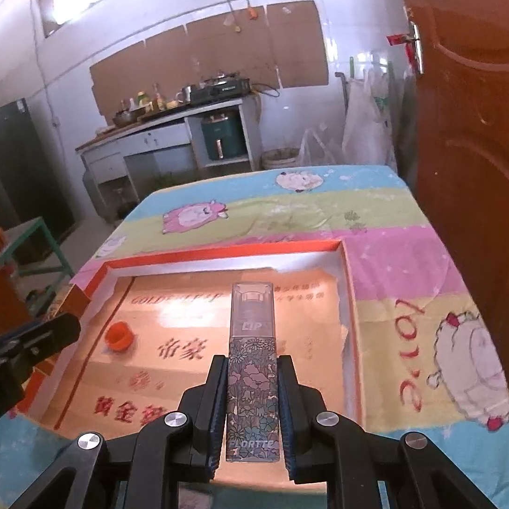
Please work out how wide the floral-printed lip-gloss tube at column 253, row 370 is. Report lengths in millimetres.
19 millimeters
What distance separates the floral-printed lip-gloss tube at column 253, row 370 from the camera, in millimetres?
109 millimeters
